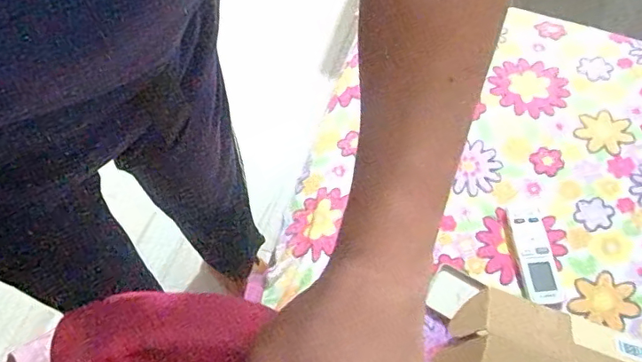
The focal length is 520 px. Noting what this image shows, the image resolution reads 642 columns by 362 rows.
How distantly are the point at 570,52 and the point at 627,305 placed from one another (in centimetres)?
47.7

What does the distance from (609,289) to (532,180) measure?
194 mm

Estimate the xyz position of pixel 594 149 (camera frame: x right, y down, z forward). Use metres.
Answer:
(0.457, -0.053, 0.868)

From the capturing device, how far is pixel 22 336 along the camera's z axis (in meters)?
1.07

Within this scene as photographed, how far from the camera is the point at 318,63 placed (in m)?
1.46

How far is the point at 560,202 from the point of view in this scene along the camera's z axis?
807mm

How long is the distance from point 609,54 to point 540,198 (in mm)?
361

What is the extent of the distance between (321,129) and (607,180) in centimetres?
47.5

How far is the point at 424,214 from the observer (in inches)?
9.46

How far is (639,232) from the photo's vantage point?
79.0 cm

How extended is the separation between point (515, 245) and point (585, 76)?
15.46 inches

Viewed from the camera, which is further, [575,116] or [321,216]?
[575,116]

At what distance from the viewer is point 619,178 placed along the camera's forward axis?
2.742 feet

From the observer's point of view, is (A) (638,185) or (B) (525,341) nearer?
(B) (525,341)

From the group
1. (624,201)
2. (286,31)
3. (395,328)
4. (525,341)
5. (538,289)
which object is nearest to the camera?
(395,328)

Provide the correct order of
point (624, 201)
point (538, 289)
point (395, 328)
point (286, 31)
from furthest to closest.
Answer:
1. point (286, 31)
2. point (624, 201)
3. point (538, 289)
4. point (395, 328)

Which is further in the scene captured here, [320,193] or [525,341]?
[320,193]

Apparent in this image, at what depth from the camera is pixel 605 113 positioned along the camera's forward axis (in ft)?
2.95

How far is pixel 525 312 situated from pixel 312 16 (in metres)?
1.11

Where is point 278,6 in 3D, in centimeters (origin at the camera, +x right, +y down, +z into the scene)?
(-12.5, -51.9, 154.8)

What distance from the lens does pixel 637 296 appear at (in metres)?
0.74

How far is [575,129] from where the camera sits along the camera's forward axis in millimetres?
880

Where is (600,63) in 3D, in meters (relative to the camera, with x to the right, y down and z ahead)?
(0.515, -0.216, 0.957)
